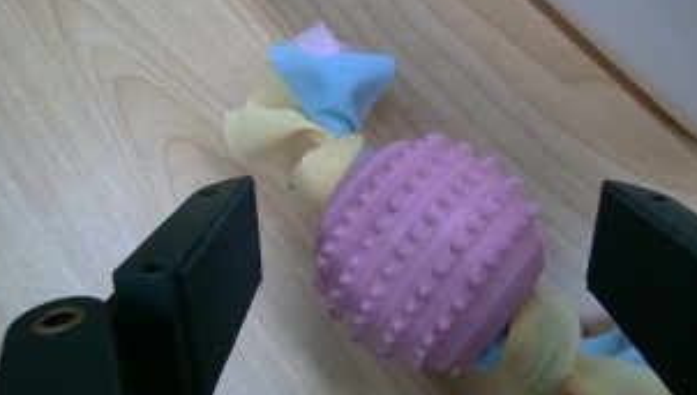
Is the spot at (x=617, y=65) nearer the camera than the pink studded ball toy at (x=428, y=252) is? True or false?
false
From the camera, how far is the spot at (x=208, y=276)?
3.0 in
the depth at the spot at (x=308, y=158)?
5.3 in
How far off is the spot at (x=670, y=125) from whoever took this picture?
6.4 in
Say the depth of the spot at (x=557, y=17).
6.9 in
